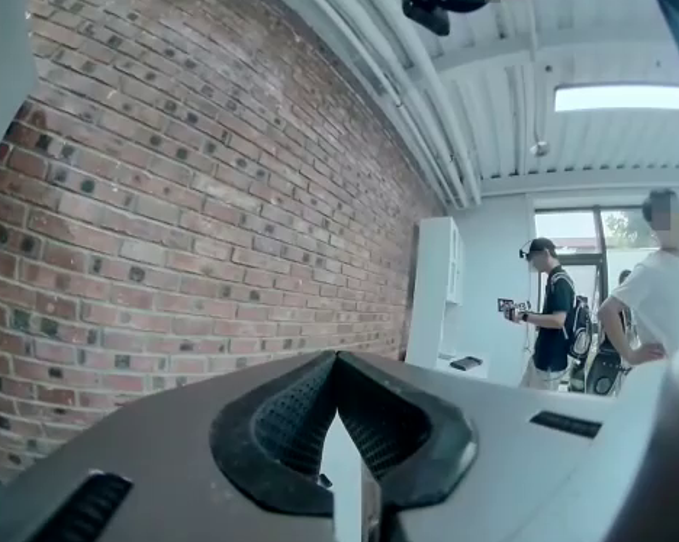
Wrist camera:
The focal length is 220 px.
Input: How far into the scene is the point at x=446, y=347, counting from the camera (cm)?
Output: 191.8 centimeters
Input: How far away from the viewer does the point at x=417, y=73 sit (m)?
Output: 1.076 meters
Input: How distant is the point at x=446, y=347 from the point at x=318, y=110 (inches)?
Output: 83.2 inches
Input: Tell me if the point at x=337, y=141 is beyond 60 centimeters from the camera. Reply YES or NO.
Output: YES
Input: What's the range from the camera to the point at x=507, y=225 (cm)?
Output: 231.0 centimeters
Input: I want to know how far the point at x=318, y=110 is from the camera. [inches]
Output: 33.9 inches
